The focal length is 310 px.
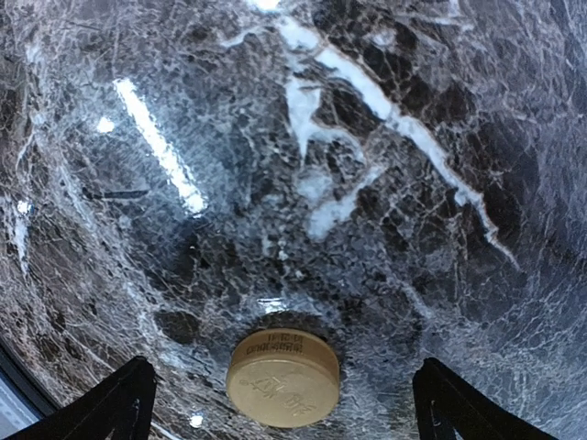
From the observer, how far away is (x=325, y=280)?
0.301 feet

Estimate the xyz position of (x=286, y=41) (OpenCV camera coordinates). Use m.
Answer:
(0.000, -0.046, 0.072)

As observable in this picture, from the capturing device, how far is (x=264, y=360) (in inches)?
3.56

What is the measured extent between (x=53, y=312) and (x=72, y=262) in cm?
3.5

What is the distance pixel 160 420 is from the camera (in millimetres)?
125

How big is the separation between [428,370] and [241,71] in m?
0.105

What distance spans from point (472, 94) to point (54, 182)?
13.6 cm

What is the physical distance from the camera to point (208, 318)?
0.100 metres

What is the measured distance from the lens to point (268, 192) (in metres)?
0.085

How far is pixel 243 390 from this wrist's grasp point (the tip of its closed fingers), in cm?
1.5

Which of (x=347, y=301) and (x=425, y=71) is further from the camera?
(x=347, y=301)

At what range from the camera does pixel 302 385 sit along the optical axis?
92mm

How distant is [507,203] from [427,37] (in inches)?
2.11

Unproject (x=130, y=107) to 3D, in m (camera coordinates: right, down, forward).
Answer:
(-0.045, -0.033, 0.080)

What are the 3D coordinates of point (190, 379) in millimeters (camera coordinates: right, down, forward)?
(-38, 63, 111)

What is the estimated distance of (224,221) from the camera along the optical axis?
0.291 feet

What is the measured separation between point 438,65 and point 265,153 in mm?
53

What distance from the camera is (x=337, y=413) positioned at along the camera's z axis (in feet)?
0.364

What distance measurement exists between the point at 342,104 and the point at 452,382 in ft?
0.270

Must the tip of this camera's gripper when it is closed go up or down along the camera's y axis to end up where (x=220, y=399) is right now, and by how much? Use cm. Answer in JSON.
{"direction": "down", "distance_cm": 2.2}

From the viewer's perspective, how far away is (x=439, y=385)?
0.252 ft

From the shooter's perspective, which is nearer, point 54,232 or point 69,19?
point 69,19

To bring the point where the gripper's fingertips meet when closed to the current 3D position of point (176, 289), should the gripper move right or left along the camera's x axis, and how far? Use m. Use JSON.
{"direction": "left", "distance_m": 0.036}

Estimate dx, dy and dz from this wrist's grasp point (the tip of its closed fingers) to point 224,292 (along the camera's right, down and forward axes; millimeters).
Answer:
(-19, -29, 3)
